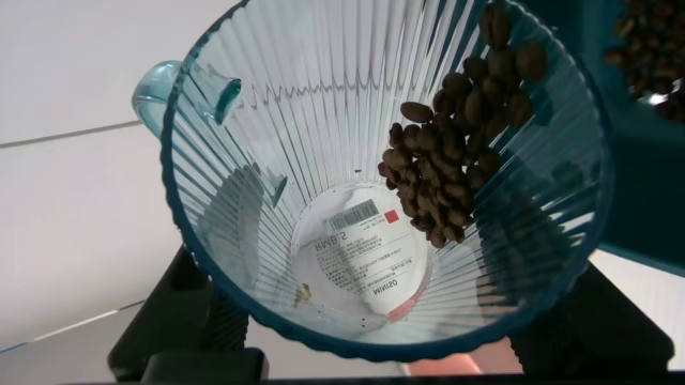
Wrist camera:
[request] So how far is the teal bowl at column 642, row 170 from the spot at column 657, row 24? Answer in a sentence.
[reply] The direct distance between the teal bowl at column 642, row 170 and the spot at column 657, row 24 works out to 7.0 centimeters.
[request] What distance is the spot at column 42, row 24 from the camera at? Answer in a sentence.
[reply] The z-distance from the camera to the spot at column 42, row 24 is 29.7 centimeters.
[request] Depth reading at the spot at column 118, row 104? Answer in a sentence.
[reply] From where the picture was taken, the spot at column 118, row 104 is about 34.9 centimeters away.
